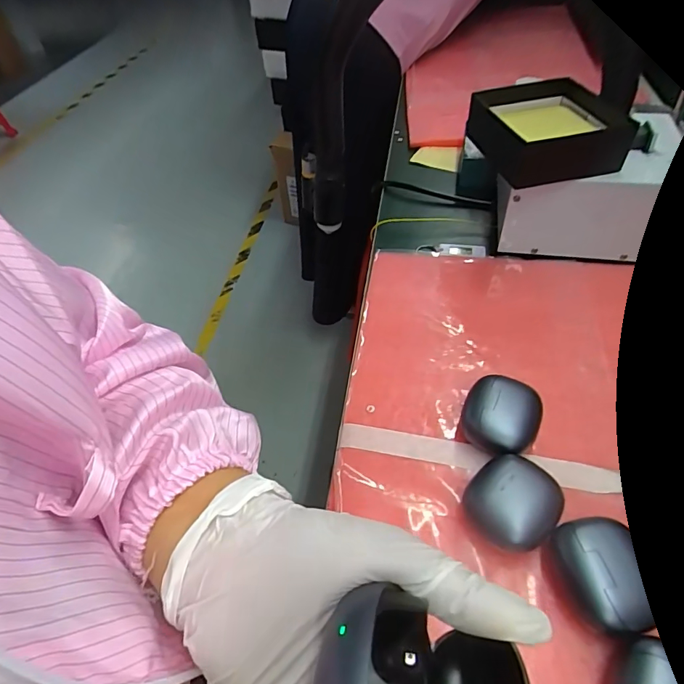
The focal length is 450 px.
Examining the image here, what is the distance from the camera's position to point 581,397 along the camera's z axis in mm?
337

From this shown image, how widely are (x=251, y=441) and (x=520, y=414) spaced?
0.601ft

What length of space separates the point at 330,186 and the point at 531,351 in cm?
27.7

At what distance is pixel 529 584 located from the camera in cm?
25.8

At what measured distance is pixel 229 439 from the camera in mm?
225

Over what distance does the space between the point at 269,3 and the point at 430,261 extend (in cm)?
145.0

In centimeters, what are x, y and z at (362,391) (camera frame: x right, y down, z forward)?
(1.6, 3.9, 35.5)

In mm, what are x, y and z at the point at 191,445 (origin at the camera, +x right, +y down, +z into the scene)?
(-70, 48, 207)

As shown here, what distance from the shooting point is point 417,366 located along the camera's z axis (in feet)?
1.200

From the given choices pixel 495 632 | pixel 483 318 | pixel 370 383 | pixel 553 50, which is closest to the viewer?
pixel 495 632

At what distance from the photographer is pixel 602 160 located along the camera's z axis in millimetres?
364

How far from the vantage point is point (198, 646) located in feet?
0.522

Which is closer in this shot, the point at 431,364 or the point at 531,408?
the point at 531,408

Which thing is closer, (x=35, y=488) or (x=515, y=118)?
(x=35, y=488)

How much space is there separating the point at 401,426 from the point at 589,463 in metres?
0.128

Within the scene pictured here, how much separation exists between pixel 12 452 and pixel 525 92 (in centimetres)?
47.6

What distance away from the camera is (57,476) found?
0.180m

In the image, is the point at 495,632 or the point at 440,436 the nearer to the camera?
the point at 495,632

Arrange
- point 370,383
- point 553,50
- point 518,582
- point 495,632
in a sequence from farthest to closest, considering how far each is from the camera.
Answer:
1. point 553,50
2. point 370,383
3. point 518,582
4. point 495,632

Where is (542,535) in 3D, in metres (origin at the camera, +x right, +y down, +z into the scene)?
(0.117, 0.113, 0.262)

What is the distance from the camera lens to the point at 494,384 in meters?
0.319

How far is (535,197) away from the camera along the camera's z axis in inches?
15.75

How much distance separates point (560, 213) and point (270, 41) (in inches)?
60.72
